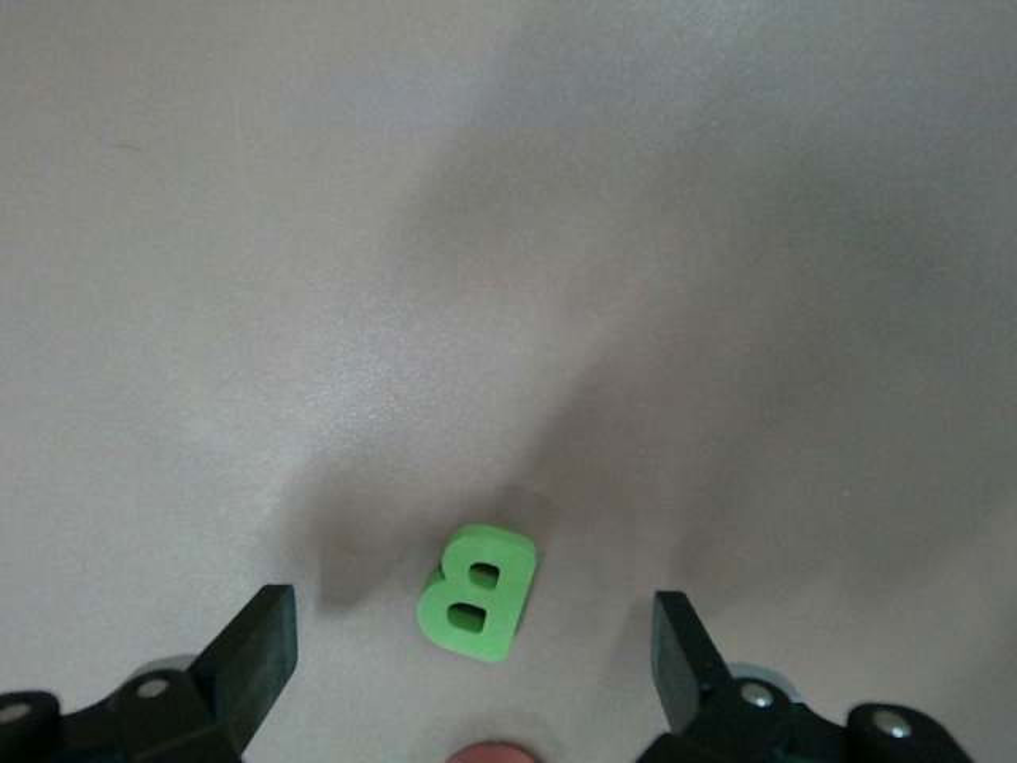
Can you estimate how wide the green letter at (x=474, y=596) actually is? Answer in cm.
Approx. 2 cm.
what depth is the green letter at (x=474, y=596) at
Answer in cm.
Approx. 15 cm.
